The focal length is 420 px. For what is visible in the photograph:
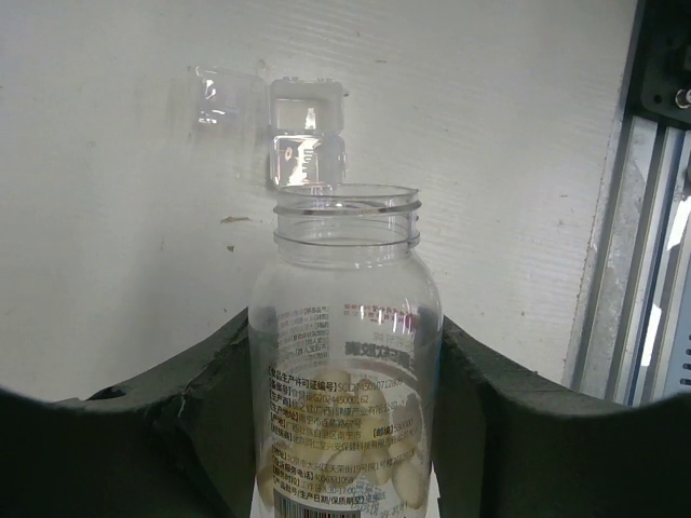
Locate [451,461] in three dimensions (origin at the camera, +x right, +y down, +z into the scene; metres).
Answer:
(0.025, 0.047, 0.099)

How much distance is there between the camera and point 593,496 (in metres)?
0.048

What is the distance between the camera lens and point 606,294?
0.296 m

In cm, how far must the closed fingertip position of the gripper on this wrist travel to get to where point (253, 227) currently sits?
11.3

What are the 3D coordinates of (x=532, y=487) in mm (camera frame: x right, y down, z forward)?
(27, 32, 60)

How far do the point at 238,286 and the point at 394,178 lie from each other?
113 millimetres

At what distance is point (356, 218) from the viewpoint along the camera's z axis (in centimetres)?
8.9

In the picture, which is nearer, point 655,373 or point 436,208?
point 436,208

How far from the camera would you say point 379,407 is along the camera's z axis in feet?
0.307

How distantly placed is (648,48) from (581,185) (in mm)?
105

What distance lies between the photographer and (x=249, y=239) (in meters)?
0.242

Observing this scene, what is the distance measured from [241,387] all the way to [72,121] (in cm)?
19.6

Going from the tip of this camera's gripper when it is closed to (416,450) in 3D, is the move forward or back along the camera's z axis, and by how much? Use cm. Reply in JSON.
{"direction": "back", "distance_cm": 4.7}

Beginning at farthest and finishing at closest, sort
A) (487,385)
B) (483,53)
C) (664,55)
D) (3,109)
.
1. (664,55)
2. (483,53)
3. (3,109)
4. (487,385)

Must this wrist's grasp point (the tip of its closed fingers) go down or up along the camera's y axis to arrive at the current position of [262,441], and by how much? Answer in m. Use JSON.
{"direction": "down", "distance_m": 0.027}

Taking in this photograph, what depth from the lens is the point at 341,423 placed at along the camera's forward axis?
3.65 inches

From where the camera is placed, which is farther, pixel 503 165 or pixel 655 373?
pixel 655 373

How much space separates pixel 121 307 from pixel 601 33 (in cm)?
34.8

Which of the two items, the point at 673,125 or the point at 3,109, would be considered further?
the point at 673,125

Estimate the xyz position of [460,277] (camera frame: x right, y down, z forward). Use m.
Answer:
(0.073, 0.009, 0.269)

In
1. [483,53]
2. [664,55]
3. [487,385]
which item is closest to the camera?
[487,385]

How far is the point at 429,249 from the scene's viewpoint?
0.866 feet

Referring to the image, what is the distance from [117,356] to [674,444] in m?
0.250

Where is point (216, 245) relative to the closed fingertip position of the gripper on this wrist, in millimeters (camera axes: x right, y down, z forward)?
(-73, -28, 89)

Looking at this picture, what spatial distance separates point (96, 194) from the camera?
22.4 cm

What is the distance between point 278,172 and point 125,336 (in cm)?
12.4

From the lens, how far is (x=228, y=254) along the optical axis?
0.240 metres
